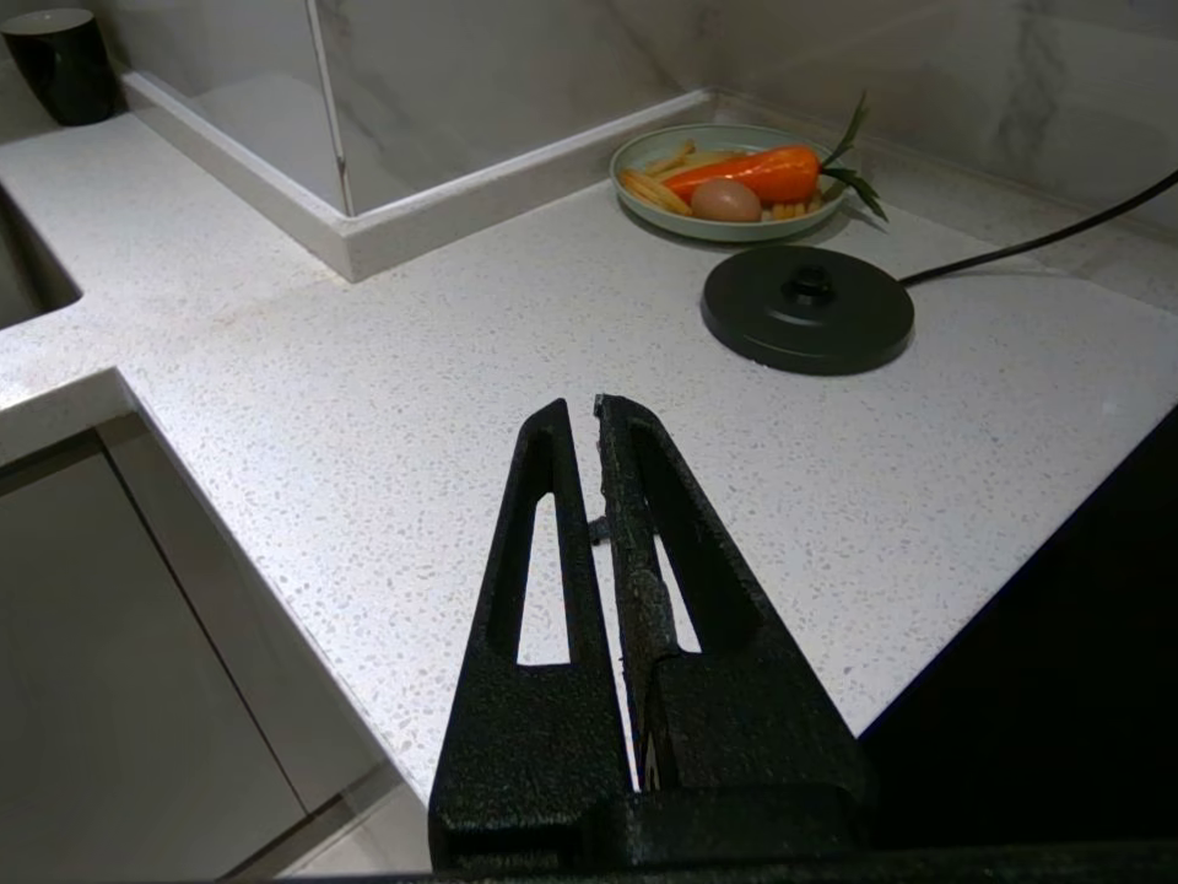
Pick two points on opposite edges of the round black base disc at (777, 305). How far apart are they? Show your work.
Physical size ≈ 13.8 cm
Edge pixels: (703, 294), (912, 326)
Size in pixels = sqrt((912 - 703)^2 + (326 - 294)^2) = 211 px
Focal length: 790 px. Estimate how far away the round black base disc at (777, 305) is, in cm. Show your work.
Depth = focal length * physical size / size in pixels = 790 * 13.8 / 211 = 51.7 cm
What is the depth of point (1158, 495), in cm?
42.1
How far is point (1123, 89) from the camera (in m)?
0.526
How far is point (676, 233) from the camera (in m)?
0.635
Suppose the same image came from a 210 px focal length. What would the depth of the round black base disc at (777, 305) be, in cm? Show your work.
Depth = focal length * physical size / size in pixels = 210 * 13.8 / 211 = 13.7 cm
